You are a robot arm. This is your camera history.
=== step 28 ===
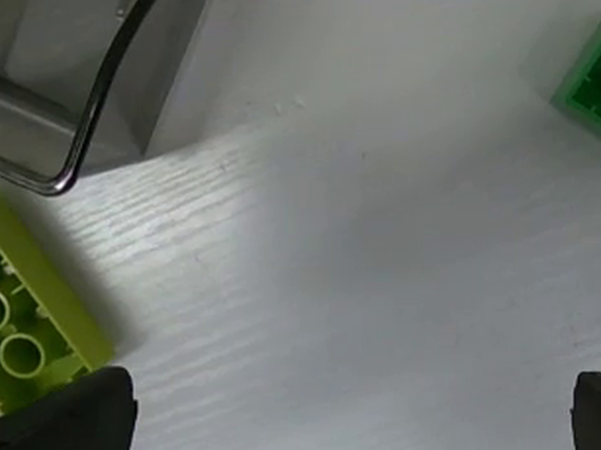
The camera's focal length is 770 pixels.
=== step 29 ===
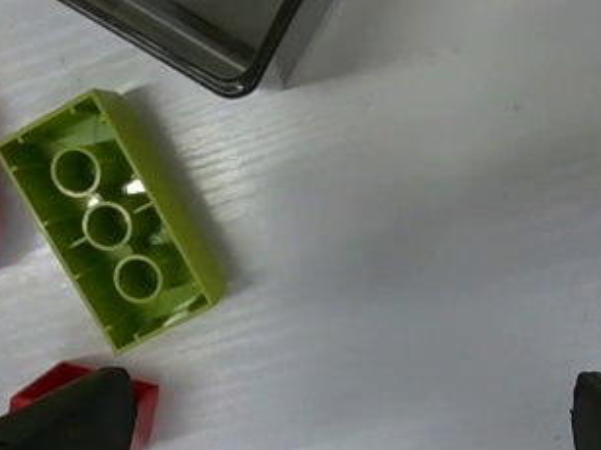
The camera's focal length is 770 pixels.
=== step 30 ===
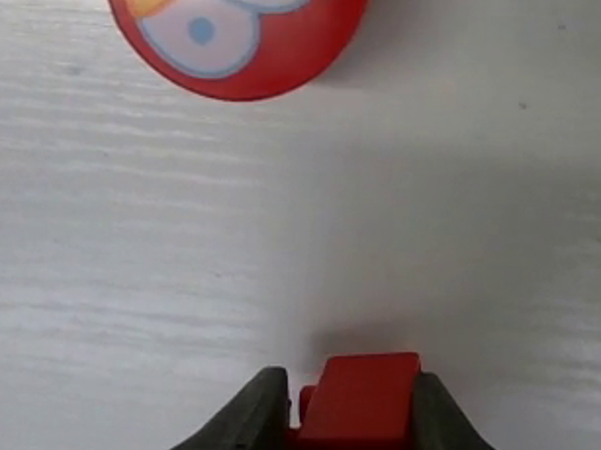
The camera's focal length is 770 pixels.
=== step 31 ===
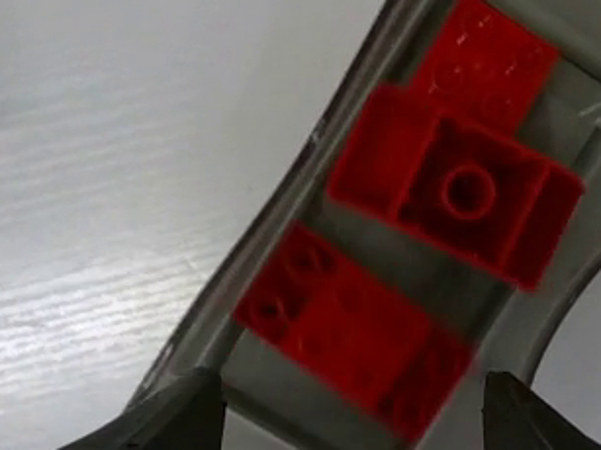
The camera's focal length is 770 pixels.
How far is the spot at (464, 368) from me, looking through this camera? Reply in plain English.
Along the camera's viewing axis, the spot at (464, 368) is 212 mm out.
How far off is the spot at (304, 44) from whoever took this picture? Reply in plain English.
Relative to the camera, the spot at (304, 44) sits at a depth of 233 mm.
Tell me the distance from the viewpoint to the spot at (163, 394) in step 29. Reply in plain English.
The spot at (163, 394) in step 29 lies at roughly 236 mm from the camera.
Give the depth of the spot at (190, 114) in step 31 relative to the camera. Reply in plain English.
Relative to the camera, the spot at (190, 114) in step 31 sits at a depth of 234 mm.
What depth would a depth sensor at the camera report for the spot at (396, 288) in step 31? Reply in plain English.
The depth at the spot at (396, 288) in step 31 is 229 mm.
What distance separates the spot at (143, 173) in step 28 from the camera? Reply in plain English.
The spot at (143, 173) in step 28 appears at a camera distance of 235 mm.
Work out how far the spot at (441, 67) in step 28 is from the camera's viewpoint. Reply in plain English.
The estimated depth of the spot at (441, 67) in step 28 from the camera is 223 mm.
